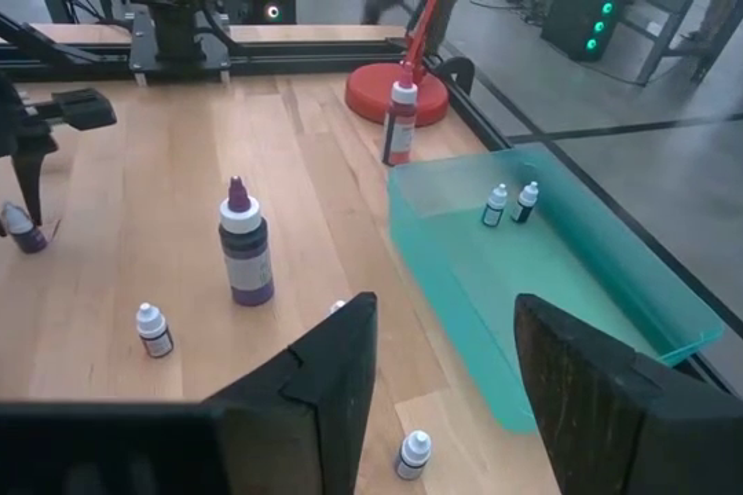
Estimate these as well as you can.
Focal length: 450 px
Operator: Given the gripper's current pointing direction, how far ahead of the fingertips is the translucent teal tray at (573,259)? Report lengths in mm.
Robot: Roughly 333 millimetres.
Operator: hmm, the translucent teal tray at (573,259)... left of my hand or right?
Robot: Right.
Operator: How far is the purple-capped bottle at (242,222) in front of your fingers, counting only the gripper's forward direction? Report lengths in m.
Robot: Roughly 0.202 metres.
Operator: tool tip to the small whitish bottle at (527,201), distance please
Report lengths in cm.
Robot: Roughly 38.9 centimetres.
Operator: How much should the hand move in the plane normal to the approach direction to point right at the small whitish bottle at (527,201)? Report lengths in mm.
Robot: 122 millimetres right / 66 millimetres down.
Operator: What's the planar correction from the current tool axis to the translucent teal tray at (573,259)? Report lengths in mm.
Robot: 166 millimetres right / 119 millimetres down.
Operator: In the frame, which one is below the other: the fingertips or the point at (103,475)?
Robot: The point at (103,475).
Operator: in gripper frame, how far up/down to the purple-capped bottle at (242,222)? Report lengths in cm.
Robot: 3.8 centimetres down.
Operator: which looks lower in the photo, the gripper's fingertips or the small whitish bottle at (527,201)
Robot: The gripper's fingertips.
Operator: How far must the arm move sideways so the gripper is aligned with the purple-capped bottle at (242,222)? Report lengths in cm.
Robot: 12.1 centimetres left.
